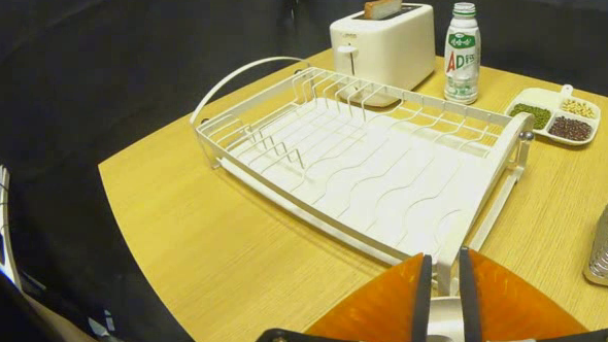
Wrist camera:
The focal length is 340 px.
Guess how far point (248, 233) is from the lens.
0.376 m
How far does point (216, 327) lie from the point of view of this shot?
0.280 m
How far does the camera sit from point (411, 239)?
0.317 m
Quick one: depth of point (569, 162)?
0.343 m
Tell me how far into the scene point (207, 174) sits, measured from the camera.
0.491 m
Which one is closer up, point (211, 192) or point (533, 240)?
point (533, 240)
